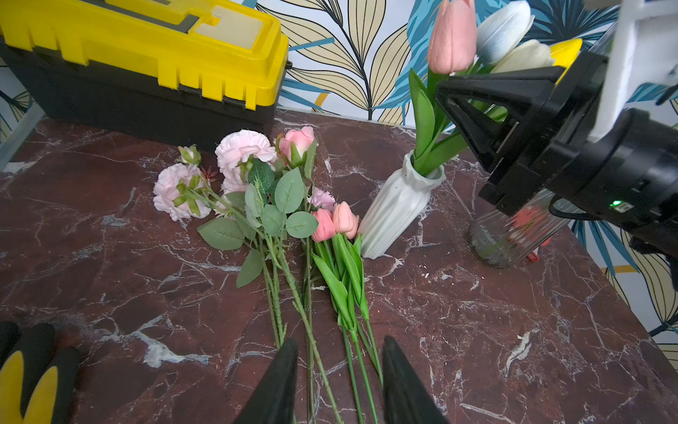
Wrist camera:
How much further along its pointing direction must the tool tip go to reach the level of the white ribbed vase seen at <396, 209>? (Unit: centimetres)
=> Roughly 21.0 centimetres
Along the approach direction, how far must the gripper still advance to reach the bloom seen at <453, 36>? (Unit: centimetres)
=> Roughly 14.4 centimetres
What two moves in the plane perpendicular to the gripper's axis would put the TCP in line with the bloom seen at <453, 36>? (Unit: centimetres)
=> Right 8.4 centimetres and up 11.6 centimetres
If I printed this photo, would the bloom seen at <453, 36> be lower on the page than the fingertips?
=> No
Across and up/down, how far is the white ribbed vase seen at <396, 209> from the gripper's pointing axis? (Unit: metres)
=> Right 0.075 metres and down 0.048 metres
